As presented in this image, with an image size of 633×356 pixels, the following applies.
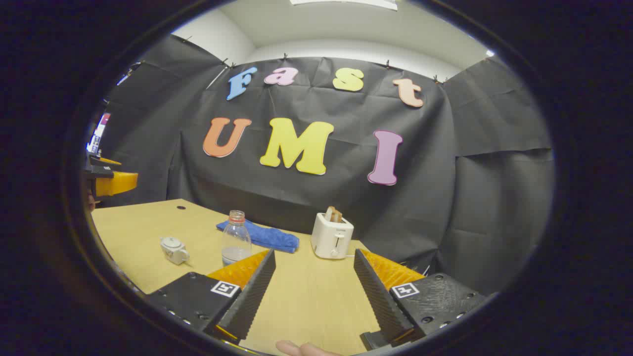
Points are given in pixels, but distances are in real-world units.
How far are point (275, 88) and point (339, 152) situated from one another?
0.694 m

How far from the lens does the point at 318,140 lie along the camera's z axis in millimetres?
800

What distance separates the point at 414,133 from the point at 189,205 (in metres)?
1.425

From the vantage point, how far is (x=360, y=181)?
752mm

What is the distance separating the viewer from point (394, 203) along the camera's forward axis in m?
0.725

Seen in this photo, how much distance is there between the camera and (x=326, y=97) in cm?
83.4

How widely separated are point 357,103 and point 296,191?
2.190 ft

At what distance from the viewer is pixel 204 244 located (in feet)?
1.365

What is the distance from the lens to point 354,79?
81.9 cm

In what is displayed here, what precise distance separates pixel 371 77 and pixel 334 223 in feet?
3.393

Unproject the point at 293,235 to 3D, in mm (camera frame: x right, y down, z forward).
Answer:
(-108, 272, 671)

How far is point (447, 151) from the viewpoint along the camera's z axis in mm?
649

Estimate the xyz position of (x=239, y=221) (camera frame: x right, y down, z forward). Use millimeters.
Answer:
(-134, 78, 246)

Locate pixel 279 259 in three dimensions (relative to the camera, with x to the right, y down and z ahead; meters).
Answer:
(-0.131, 0.304, 0.481)

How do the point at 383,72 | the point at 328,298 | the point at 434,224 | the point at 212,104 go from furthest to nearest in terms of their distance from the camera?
the point at 212,104 > the point at 383,72 > the point at 434,224 > the point at 328,298

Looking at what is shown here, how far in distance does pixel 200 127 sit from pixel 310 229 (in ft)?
3.727

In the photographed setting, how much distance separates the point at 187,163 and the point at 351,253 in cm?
122.0

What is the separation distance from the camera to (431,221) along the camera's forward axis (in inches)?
25.48

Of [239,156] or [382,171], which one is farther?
[239,156]

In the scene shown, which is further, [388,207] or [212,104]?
[212,104]

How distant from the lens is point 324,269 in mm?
463

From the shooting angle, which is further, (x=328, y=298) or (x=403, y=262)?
(x=403, y=262)

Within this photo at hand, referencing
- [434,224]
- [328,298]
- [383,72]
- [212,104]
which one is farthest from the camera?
[212,104]
